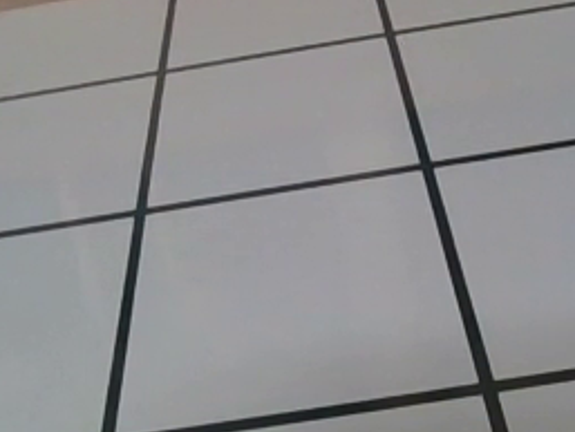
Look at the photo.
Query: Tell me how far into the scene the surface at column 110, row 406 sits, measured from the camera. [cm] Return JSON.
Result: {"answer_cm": 23.9}
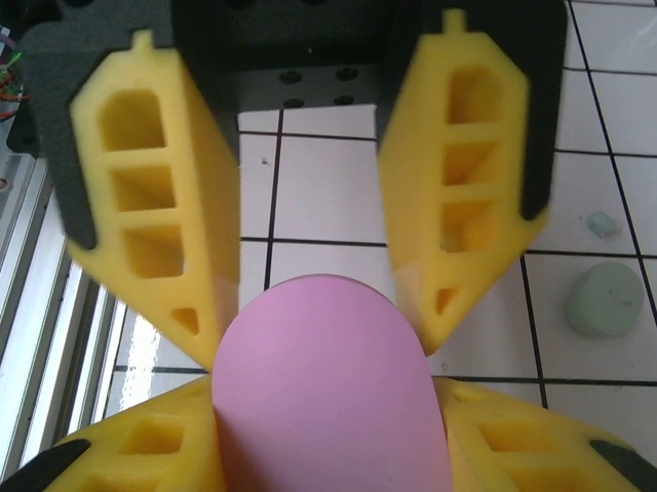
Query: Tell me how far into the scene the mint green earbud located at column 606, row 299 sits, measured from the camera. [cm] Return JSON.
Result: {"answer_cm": 28.6}
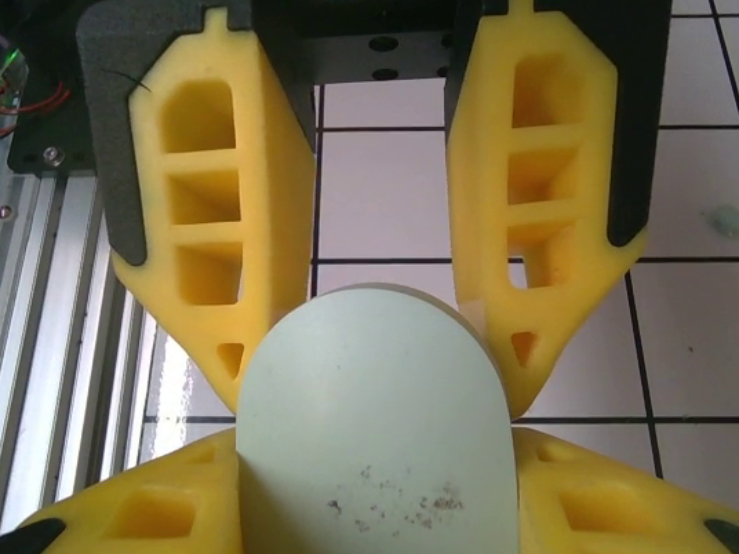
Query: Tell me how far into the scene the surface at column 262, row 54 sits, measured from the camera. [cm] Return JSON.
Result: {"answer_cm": 7.7}
